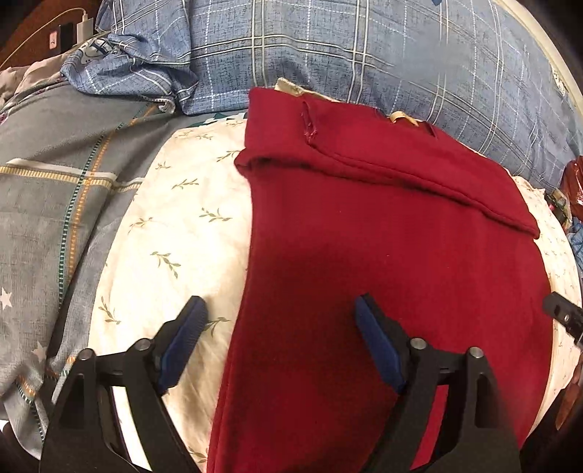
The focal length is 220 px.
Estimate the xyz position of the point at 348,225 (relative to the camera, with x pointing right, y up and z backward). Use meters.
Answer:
(0.044, 0.008, -0.143)

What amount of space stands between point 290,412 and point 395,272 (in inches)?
3.93

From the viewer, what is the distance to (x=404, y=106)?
0.275 metres

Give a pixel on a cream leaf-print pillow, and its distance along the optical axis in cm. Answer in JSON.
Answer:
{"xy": [175, 237], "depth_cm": 14.3}

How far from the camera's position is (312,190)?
0.518 feet

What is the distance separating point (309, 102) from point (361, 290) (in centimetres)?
17.7

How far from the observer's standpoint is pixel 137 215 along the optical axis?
0.160m

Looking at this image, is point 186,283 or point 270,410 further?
point 186,283

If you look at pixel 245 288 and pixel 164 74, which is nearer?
pixel 245 288

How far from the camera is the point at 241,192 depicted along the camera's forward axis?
0.164 m

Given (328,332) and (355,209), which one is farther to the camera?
(355,209)

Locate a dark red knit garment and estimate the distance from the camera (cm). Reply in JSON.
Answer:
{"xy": [383, 237], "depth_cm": 14.0}

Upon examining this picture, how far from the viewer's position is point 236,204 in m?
0.156

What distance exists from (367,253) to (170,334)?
0.116 m

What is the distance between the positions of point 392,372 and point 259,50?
36.4 cm

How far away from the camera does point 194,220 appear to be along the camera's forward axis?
0.150m

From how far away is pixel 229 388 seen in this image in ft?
0.286

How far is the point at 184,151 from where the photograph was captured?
0.210 m

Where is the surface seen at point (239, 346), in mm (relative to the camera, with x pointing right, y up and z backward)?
(-20, -53, -99)

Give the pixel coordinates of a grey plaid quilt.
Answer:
(43, 181)
